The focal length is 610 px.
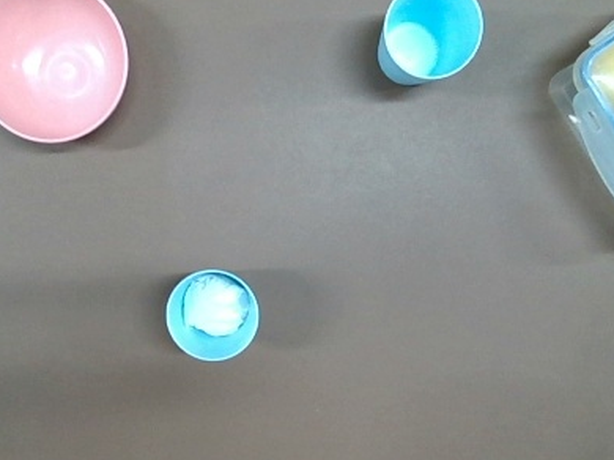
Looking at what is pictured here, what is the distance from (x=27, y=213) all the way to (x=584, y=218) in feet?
1.729

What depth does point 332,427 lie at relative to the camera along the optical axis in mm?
592

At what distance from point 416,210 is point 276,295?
0.154m

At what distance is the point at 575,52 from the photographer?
23.29 inches

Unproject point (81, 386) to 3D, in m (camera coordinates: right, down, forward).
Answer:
(-0.223, 0.154, 0.572)

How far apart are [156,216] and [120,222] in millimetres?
35

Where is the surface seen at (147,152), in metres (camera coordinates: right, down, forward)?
(-0.150, -0.072, 0.567)

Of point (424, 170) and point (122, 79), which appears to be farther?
point (424, 170)

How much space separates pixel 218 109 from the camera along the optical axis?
0.570m

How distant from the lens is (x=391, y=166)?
1.916ft

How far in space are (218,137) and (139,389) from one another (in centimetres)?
25.5

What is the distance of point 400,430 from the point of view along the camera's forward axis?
1.959 ft

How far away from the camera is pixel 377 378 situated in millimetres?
593

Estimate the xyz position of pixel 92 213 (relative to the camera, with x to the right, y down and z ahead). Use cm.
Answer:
(-20.4, -1.6, 56.6)

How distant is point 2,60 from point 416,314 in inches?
17.36

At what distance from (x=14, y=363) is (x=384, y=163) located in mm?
406

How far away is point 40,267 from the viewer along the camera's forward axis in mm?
564

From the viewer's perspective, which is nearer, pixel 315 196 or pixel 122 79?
pixel 122 79

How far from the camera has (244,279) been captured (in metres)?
0.579

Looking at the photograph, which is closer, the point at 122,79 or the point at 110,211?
the point at 122,79

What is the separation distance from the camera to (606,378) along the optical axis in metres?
0.609
